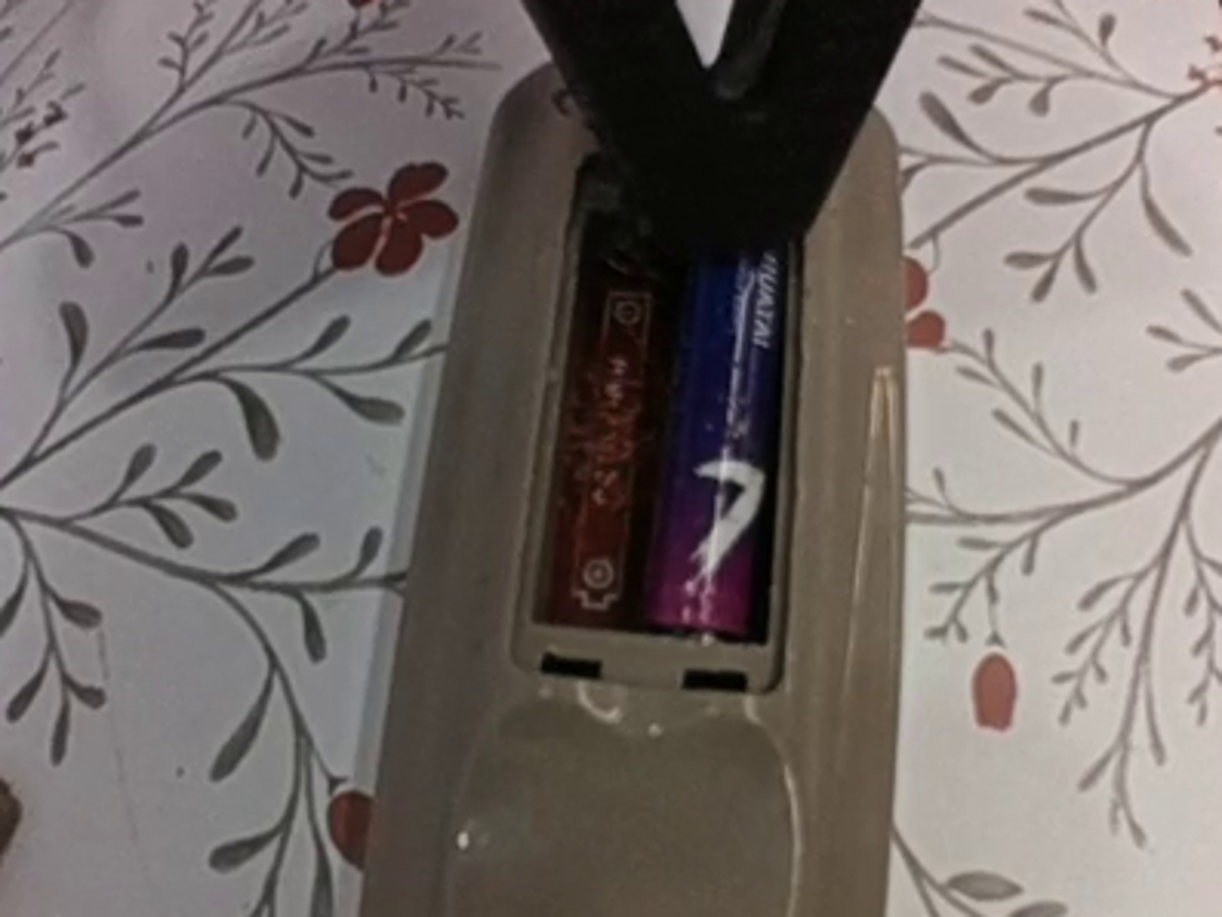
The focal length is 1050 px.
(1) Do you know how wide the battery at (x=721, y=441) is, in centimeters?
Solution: About 1.0 centimeters, judging by the image.
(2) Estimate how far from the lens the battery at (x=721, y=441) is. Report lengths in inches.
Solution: It's roughly 3.8 inches from the lens.
